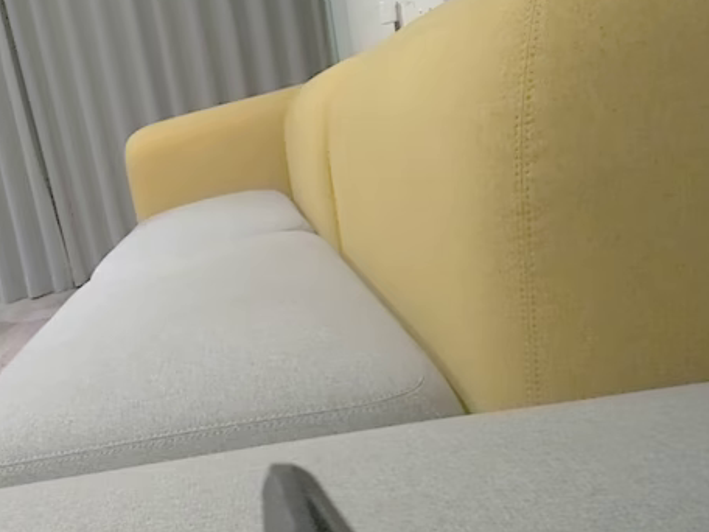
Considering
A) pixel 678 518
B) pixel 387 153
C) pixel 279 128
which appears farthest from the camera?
pixel 279 128

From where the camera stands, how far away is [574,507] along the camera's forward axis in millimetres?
411

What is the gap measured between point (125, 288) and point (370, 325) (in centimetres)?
60.9

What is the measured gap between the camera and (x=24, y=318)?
3.258m

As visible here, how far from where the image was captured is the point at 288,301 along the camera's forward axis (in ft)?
3.492

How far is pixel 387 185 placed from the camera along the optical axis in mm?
1105

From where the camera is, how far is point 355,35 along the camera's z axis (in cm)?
313.6

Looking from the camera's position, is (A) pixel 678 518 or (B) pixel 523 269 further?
(B) pixel 523 269

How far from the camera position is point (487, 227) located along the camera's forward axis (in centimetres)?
71.2

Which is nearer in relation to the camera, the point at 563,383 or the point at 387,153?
the point at 563,383

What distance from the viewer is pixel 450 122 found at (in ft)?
2.533

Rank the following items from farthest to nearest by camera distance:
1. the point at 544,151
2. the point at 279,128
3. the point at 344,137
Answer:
the point at 279,128, the point at 344,137, the point at 544,151

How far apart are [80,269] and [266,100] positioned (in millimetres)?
1398

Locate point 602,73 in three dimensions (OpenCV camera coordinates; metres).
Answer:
(0.166, -0.130, 0.658)

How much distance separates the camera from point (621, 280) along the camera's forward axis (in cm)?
68.3

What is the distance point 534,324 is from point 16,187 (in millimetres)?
3483

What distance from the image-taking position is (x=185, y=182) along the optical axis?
2.956 m

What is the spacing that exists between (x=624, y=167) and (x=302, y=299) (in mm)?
480

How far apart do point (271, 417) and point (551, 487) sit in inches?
13.24

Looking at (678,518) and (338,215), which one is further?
(338,215)

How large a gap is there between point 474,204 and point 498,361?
136mm

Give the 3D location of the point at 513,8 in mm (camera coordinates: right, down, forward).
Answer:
(111, -189, 692)

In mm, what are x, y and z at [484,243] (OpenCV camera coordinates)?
(102, -15, 721)
